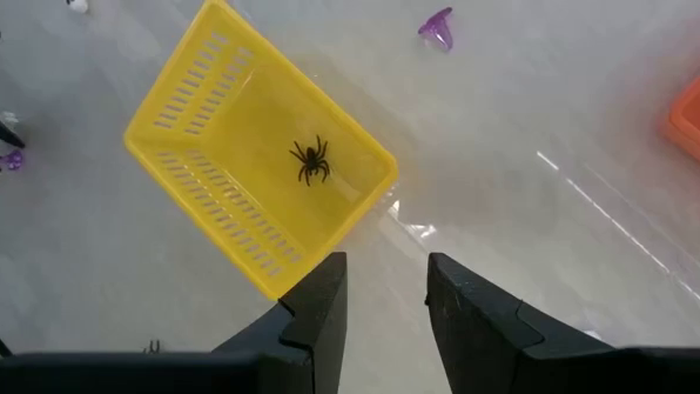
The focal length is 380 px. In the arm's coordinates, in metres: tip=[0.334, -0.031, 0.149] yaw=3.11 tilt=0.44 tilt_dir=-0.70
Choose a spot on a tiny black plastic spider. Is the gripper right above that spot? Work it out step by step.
Tiny black plastic spider: pixel (310, 158)
Going straight down, the gripper lands at: (455, 218)
Gap right in the picture ≈ -0.100 m
Gap up in the picture ≈ 0.040 m
Picture right, in the arm's axes = (cos(yaw), sin(yaw)) = (cos(3.11), sin(3.11)) = (-1.000, 0.032)
Picture up, in the arm's axes = (-sin(yaw), cos(yaw)) = (-0.032, -1.000)
Move = gap right × picture right + gap up × picture up = -0.100 × (-1.000, 0.032) + 0.040 × (-0.032, -1.000) = (0.099, -0.043) m
Goal = tip + move = (0.334, -0.031) + (0.099, -0.043) = (0.433, -0.074) m
Length of the move = √(0.099² + (-0.043)²) = 0.108 m
Lined up (within 0.02 m)? 0.108 ≥ 0.02, so no
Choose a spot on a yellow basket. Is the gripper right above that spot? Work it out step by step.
Yellow basket: pixel (233, 105)
Going straight down, the gripper lands at: (455, 218)
Gap right in the picture ≈ -0.161 m
Gap up in the picture ≈ 0.079 m
Picture right, in the arm's axes = (cos(yaw), sin(yaw)) = (cos(3.11), sin(3.11)) = (-1.000, 0.032)
Picture up, in the arm's axes = (-sin(yaw), cos(yaw)) = (-0.032, -1.000)
Move = gap right × picture right + gap up × picture up = -0.161 × (-1.000, 0.032) + 0.079 × (-0.032, -1.000) = (0.158, -0.084) m
Goal = tip + move = (0.334, -0.031) + (0.158, -0.084) = (0.492, -0.115) m
Length of the move = √(0.158² + (-0.084)²) = 0.179 m
Lined up (within 0.02 m)? 0.179 ≥ 0.02, so no
